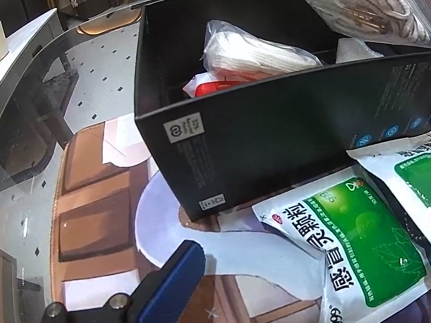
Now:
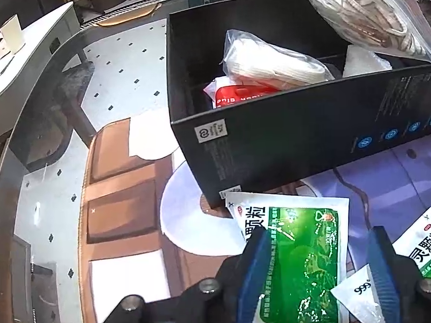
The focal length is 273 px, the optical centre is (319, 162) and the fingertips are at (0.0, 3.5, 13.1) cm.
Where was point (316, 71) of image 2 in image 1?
[307, 63]
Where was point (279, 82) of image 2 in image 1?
[265, 75]
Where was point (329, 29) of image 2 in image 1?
[319, 20]
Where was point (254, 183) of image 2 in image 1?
[239, 191]
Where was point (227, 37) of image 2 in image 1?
[207, 30]
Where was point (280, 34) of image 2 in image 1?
[267, 28]
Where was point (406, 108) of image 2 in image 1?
[409, 101]
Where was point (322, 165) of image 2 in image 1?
[316, 168]
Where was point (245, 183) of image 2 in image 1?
[229, 191]
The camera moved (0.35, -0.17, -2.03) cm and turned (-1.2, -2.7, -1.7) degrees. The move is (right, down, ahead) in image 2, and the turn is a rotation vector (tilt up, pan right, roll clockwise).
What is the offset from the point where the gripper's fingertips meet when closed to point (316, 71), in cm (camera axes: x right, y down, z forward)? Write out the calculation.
Match in image 1: (307, 63)
Lens distortion: small
With the camera's turn undone = (307, 63) rotated by (1.2, 2.7, 1.7) degrees = (323, 56)
Parallax in y = 56 - 71 = -15 px
Pixels from centre = 56 - 162 = -106 px
Depth = (focal length * move down - pixels from centre * move ahead) / parallax = (273 * (-0.17) - (-106) * (-2.03)) / (-15) = (-46.41 - 215.18) / (-15) = -261.59 / (-15) = 17.4 cm
Right of the camera ~ -0.2 cm
Down from the camera ~ -6.1 cm
Offset = (right, down, depth) - fingertips = (-0.2, -6.1, 17.4) - (0.0, 3.5, 13.1) = (-0.2, -9.6, 4.3) cm
Between the fingers? no
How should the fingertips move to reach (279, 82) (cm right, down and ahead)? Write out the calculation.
Match in image 1: (265, 75)
Lens distortion: small
With the camera's turn undone = (265, 75) rotated by (1.2, 2.7, 1.7) degrees = (281, 68)
Parallax in y = 68 - 82 = -14 px
Pixels from centre = 68 - 162 = -94 px
Depth = (focal length * move down - pixels from centre * move ahead) / parallax = (273 * (-0.17) - (-94) * (-2.03)) / (-14) = (-46.41 - 190.82) / (-14) = -237.23 / (-14) = 16.9 cm
Right of the camera ~ -2.6 cm
Down from the camera ~ -5.2 cm
Offset = (right, down, depth) - fingertips = (-2.6, -5.2, 16.9) - (0.0, 3.5, 13.1) = (-2.6, -8.7, 3.8) cm
Between the fingers? no
